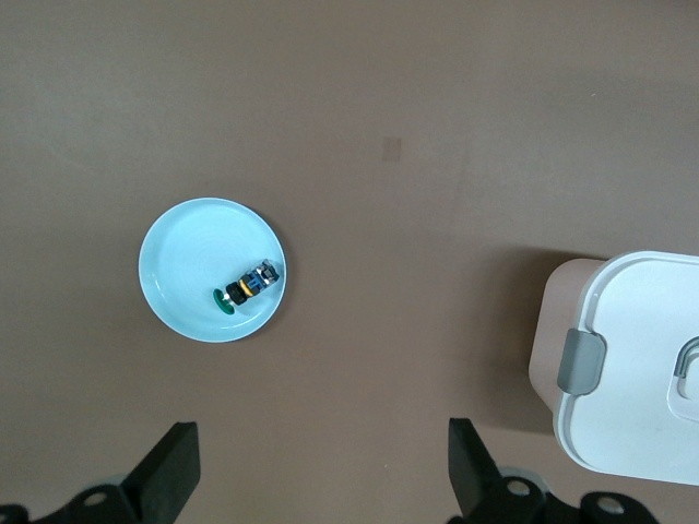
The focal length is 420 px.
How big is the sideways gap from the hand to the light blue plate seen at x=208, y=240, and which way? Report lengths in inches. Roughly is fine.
7 inches to the left.
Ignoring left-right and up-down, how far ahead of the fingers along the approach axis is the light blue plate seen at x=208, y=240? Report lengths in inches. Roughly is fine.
About 15 inches.
